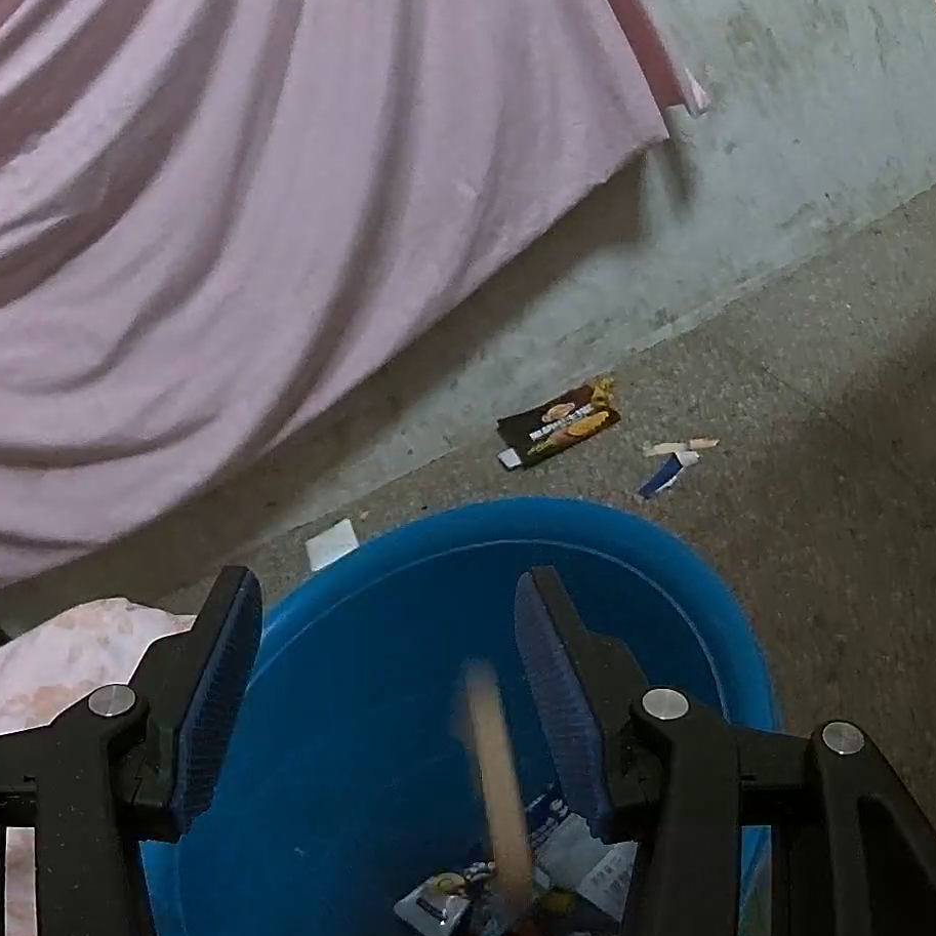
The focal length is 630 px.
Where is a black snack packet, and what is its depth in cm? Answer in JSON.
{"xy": [560, 424], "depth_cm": 108.9}
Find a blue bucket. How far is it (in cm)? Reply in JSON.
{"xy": [344, 863], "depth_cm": 29.4}
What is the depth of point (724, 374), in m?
0.970
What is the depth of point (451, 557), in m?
0.299
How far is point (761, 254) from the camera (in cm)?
106.2
